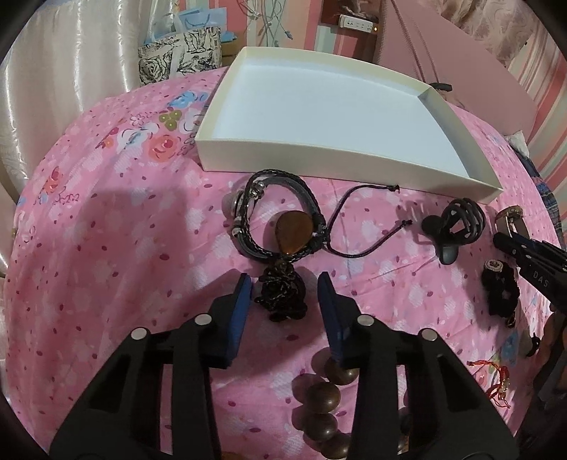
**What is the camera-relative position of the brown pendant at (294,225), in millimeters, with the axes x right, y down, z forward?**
(7, 0, 141)

